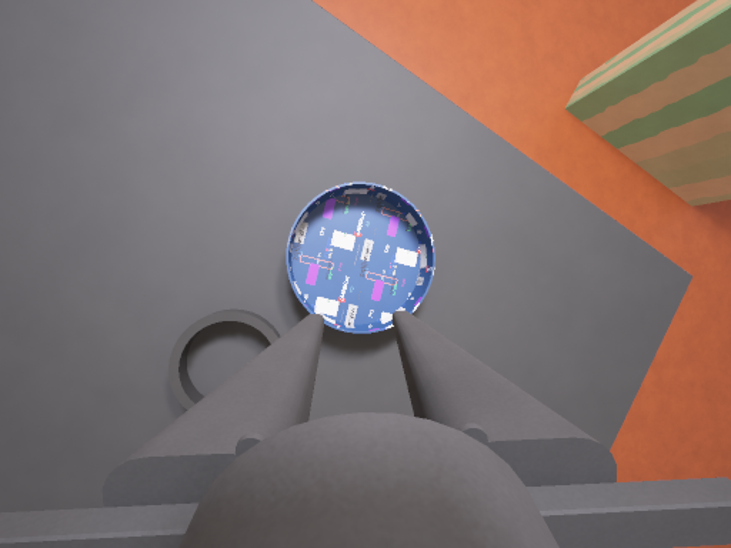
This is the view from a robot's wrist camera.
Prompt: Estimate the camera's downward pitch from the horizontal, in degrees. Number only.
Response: 79

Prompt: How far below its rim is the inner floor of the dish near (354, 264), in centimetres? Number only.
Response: 2.6

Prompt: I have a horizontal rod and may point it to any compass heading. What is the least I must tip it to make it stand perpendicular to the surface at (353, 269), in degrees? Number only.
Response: 90

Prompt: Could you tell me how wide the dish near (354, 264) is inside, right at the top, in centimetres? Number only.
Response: 12.5

